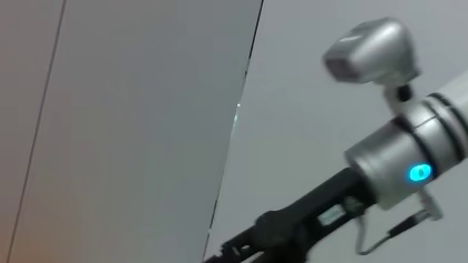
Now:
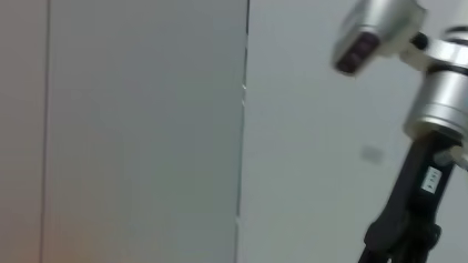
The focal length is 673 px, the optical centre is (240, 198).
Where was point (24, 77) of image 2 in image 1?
[32, 58]
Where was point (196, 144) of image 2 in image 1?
[185, 156]
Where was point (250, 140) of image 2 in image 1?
[236, 160]
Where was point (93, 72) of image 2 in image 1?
[100, 66]
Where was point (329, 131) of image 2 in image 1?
[318, 166]
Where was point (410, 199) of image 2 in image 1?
moved
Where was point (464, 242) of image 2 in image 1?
out of view
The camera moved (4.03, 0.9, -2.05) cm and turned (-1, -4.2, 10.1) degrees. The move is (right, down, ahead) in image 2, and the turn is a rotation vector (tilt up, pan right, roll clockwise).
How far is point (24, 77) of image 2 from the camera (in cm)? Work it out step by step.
In image 1: (32, 58)
Lens distortion: small
Corrected for the turn = (32, 58) rotated by (1, 4.2, -10.1) degrees = (62, 83)
Parallax in x = 62 - 24 = 38 px
Pixels from centre = 62 - 240 = -178 px
Depth = (focal length * move right - pixels from centre * move ahead) / parallax = (673 * 4.03 - (-178) * (-2.05)) / 38 = (2712.19 - 364.9) / 38 = 2347.29 / 38 = 61.8 cm
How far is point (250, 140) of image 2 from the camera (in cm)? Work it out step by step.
In image 1: (236, 160)
Lens distortion: small
Corrected for the turn = (236, 160) rotated by (1, 4.2, -10.1) degrees = (278, 145)
Parallax in x = 278 - 250 = 28 px
Pixels from centre = 278 - 240 = 38 px
Depth = (focal length * move right - pixels from centre * move ahead) / parallax = (673 * 4.03 - 38 * (-2.05)) / 28 = (2712.19 - (-77.9)) / 28 = 2790.09 / 28 = 99.6 cm
